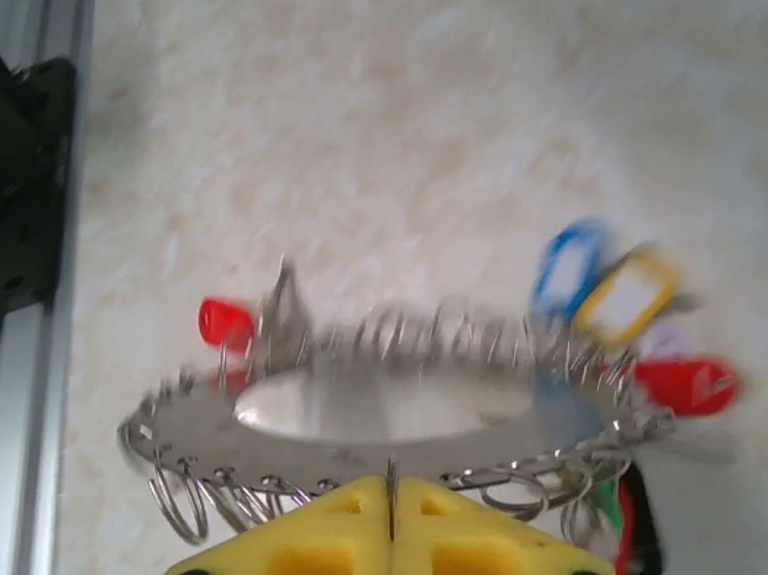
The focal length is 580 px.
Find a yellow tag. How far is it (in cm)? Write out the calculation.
Pixel: (640, 289)
Edges: (605, 278), (649, 322)
Apparent span = √((649 − 605)² + (322 − 278)²) = 62 px
Real span ≈ 2.4 cm
Distance from the camera = focal length × real span / apparent span = 580 × 2.4 / 62 = 22.5 cm
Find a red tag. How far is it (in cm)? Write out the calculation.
Pixel: (691, 387)
Edges: (644, 386), (739, 386)
Apparent span = 739 − 644 = 95 px
Real span ≈ 3.3 cm
Distance from the camera = focal length × real span / apparent span = 580 × 3.3 / 95 = 20.1 cm
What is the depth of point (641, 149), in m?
0.27
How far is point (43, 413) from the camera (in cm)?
27.0
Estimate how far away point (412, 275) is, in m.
0.26
